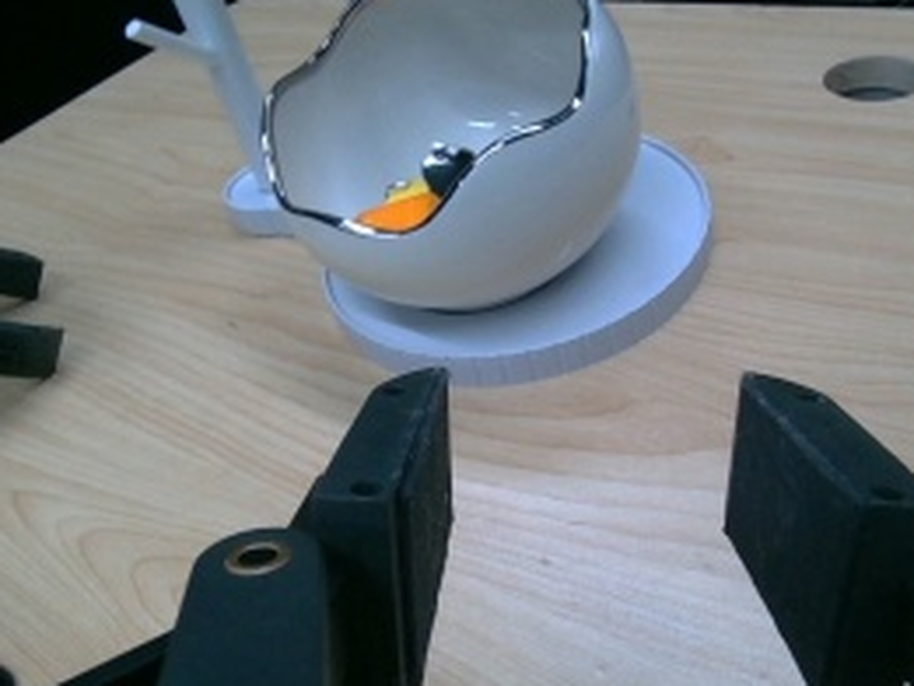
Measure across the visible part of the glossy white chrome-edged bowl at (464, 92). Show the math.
True span ≈ 13.4 cm
Opposite edges: (267, 148), (635, 148)
Span in pixels = 635 − 267 = 368 px
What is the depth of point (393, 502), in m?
0.07
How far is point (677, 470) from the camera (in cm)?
24.4
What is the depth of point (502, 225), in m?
0.24
